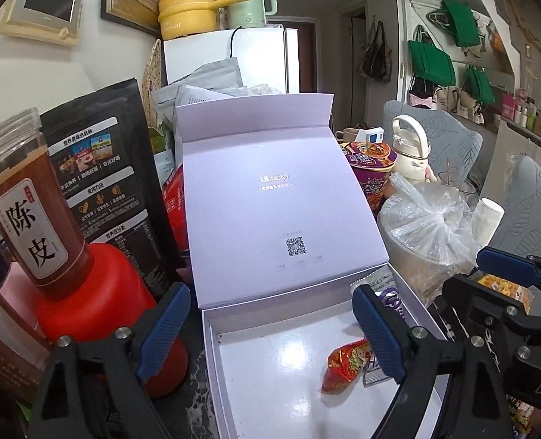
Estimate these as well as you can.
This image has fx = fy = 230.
**How much distance separates the camera from the spot at pixel (300, 99)?
[A] 291 mm [B] 595 mm [C] 143 mm [D] 1217 mm**
[A] 291 mm

**the depth at the spot at pixel (291, 85)?
[A] 790 mm [B] 1260 mm**
[A] 790 mm

**Depth-wise, which is further back, the spot at pixel (309, 233) or the spot at pixel (224, 36)?
[A] the spot at pixel (224, 36) [B] the spot at pixel (309, 233)**
[A] the spot at pixel (224, 36)

**Is the spot at pixel (329, 45) further away from the camera than the spot at pixel (141, 60)?
[A] Yes [B] No**
[A] Yes

**Let me know the depth of the spot at pixel (444, 302).
[A] 246 mm [B] 467 mm**
[A] 246 mm

**Next, the distance between the spot at pixel (300, 99) and the spot at pixel (444, 302).
[A] 695 mm [B] 187 mm [C] 1341 mm [D] 360 mm**
[D] 360 mm

